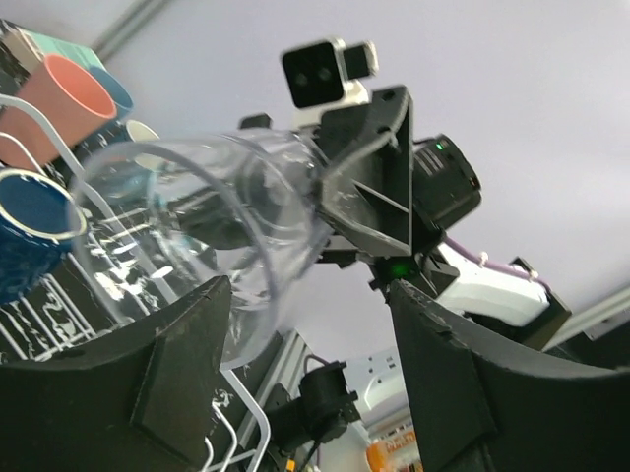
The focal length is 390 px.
<question>Turn this picture through a full turn: is the dish rack at (x=55, y=329) then on the left or right of it?
1) right
2) left</question>
<answer>2)</answer>
<question>If the robot shifts sideways to the camera's right, does it go toward or away from the salmon-pink tumbler at (x=60, y=88)?
1) away from
2) toward</question>
<answer>1)</answer>
<question>If the image gets a direction arrow showing which way the salmon-pink tumbler at (x=60, y=88) must move to reach the gripper, does it point right or left?
1) right
2) left</question>
<answer>1)</answer>
